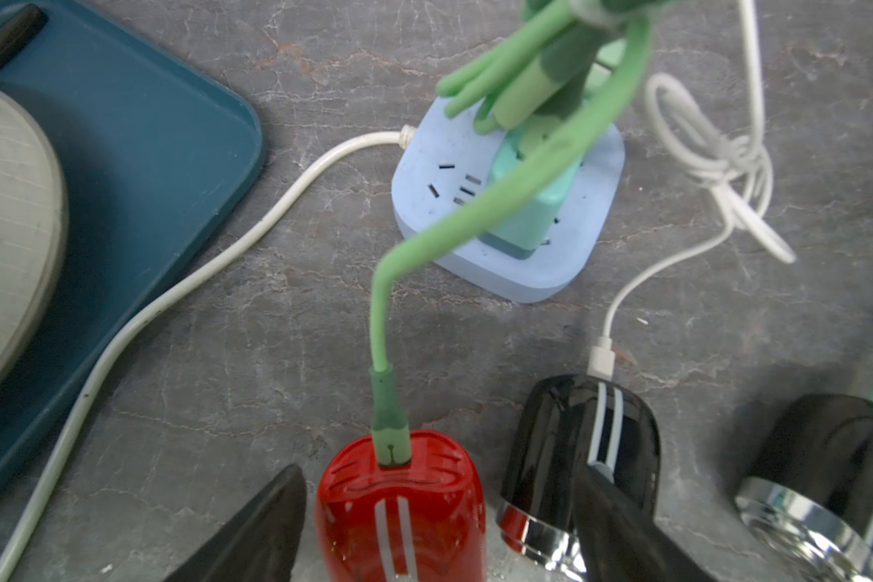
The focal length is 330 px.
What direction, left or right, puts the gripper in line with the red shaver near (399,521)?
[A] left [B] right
A
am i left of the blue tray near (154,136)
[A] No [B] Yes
A
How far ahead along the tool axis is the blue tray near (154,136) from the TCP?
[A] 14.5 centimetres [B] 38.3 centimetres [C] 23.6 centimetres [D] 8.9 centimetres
A
